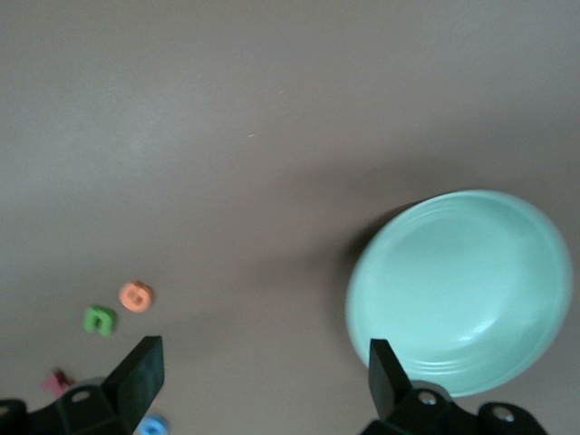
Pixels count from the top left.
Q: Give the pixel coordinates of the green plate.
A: 462,290
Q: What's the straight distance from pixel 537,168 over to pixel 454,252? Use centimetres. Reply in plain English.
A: My estimate is 11 cm.
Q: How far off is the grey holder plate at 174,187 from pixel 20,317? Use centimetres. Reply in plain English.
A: I don't see any grey holder plate in this image.
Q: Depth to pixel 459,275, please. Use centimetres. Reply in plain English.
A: Close to 33 cm.
